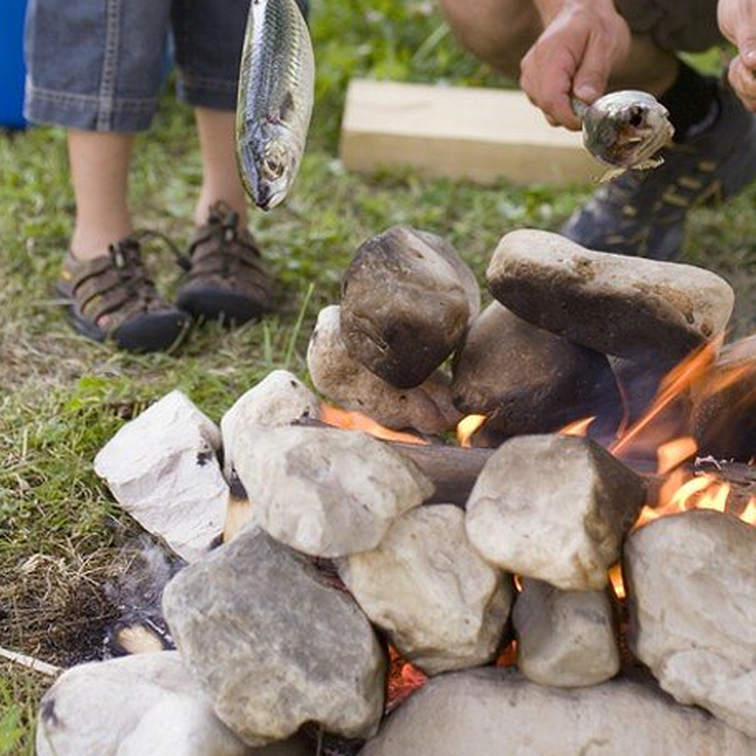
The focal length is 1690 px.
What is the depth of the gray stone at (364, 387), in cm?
198.0
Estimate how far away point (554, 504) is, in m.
1.60
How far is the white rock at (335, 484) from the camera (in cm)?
162.7
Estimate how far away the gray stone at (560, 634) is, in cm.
159.4
